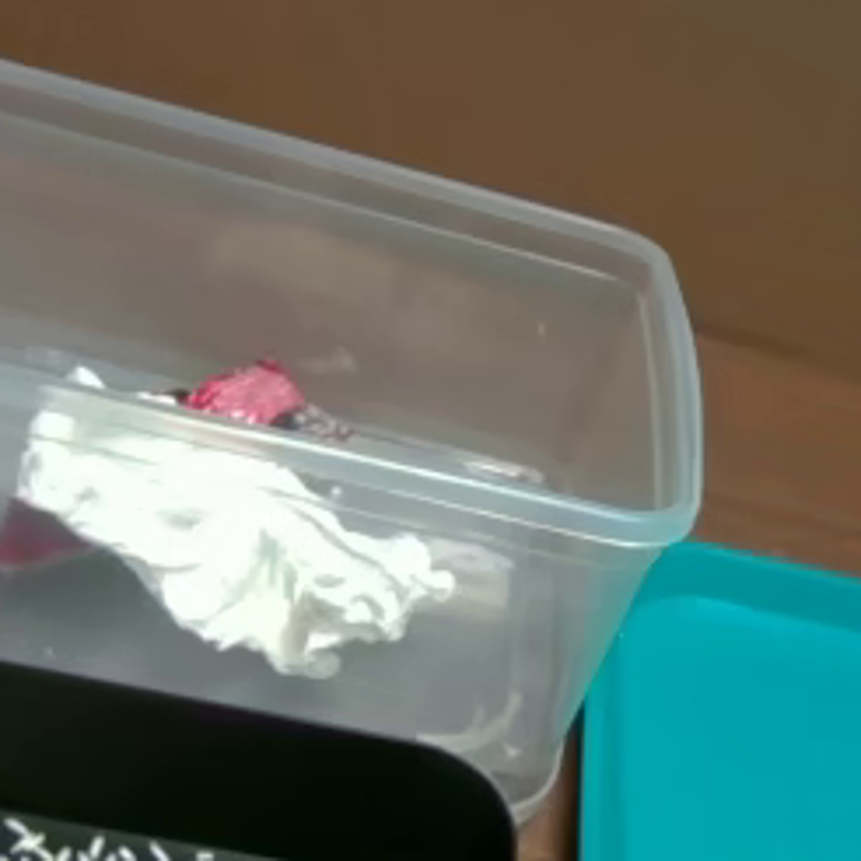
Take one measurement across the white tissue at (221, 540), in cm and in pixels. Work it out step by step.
Physical size ≈ 9.3 cm
Endpoints: (32, 441), (400, 635)
Size in pixels = √((400 − 32)² + (635 − 441)²) = 416 px
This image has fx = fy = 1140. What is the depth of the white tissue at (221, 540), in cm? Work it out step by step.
Depth = focal length × physical size ÷ size in pixels = 1140 × 9.3 ÷ 416 = 25.5 cm
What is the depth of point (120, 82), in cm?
56.8
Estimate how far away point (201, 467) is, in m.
0.248
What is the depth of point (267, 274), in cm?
40.1
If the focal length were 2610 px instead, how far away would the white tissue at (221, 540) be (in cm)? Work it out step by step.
Depth = focal length × physical size ÷ size in pixels = 2610 × 9.3 ÷ 416 = 58.3 cm
